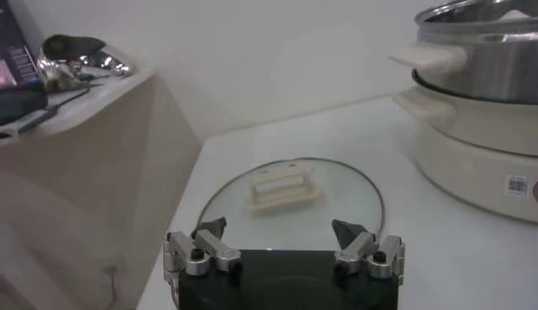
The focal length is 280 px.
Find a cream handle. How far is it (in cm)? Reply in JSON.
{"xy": [424, 56], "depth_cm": 29.3}
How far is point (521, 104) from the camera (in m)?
0.251
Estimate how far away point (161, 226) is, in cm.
91.4
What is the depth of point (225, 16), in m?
0.617
